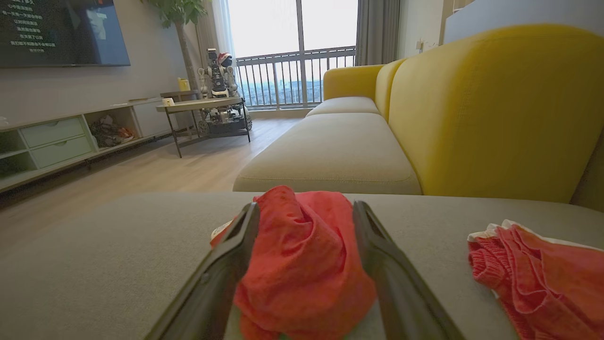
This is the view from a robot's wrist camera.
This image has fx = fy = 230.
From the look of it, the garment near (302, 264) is 19.0cm from the camera.
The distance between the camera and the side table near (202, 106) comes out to 208.7cm.
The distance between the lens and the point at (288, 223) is 20.6cm.
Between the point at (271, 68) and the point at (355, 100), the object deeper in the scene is the point at (271, 68).
